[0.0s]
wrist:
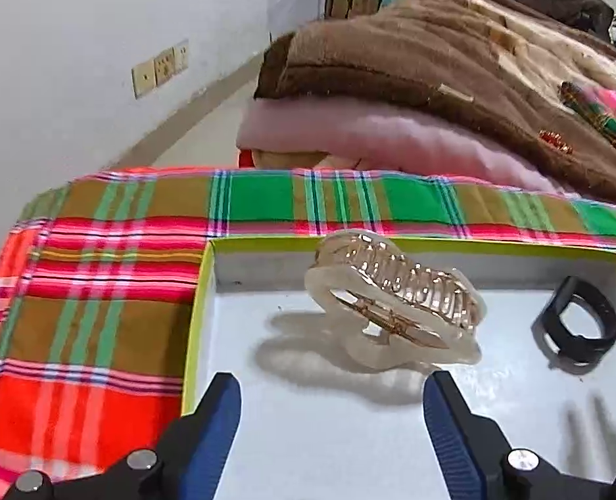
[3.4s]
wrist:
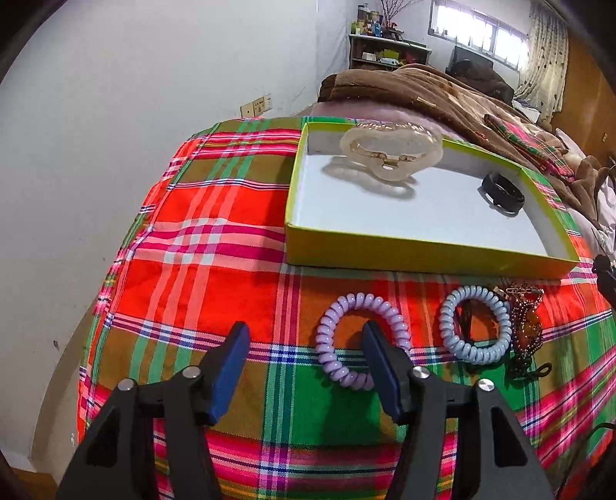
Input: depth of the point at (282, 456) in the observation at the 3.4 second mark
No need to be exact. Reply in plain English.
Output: Somewhere near 8 cm.
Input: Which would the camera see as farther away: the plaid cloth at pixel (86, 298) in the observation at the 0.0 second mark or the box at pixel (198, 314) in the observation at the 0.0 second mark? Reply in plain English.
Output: The plaid cloth is further away.
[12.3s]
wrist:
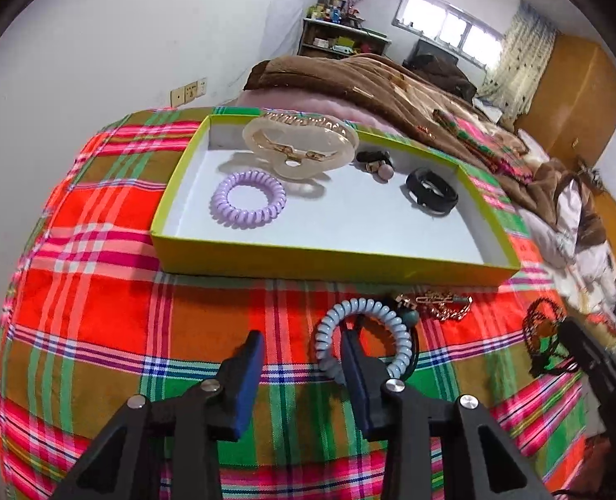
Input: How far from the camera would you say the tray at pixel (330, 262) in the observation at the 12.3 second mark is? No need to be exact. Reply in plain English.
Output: I'd estimate 13 cm.
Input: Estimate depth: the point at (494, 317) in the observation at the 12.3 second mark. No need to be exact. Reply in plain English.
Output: Looks like 17 cm.
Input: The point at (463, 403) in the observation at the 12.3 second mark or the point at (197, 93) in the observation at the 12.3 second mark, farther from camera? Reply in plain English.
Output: The point at (197, 93) in the observation at the 12.3 second mark, it's more distant.
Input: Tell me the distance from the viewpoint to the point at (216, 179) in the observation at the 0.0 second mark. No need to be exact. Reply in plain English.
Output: Close to 28 cm.
